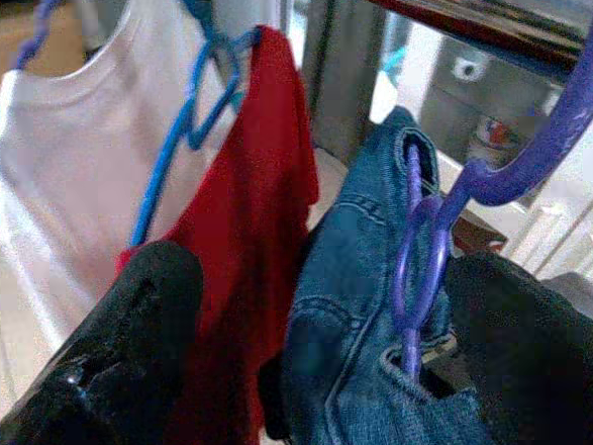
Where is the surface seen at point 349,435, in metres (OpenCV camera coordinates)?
(0.017, 0.069, 0.132)

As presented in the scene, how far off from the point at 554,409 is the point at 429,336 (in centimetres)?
8.7

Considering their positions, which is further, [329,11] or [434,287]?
[329,11]

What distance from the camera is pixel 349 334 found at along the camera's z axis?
0.544 feet

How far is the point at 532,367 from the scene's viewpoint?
0.07 meters

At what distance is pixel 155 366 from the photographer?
71 millimetres

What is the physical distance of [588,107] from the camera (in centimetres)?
8.3

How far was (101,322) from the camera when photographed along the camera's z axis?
66 mm

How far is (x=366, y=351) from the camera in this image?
157 mm

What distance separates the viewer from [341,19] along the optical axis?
42.74 inches

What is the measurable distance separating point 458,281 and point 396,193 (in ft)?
0.37

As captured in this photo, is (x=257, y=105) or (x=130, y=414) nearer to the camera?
(x=130, y=414)

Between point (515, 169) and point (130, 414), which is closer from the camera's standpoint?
point (130, 414)

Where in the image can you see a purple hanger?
(428,260)

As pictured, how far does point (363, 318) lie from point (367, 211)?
59 mm

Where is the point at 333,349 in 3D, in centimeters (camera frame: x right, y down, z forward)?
(1.5, 5.0, 16.3)

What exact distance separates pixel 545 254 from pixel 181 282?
740 mm

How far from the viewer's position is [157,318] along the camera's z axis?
0.243 feet
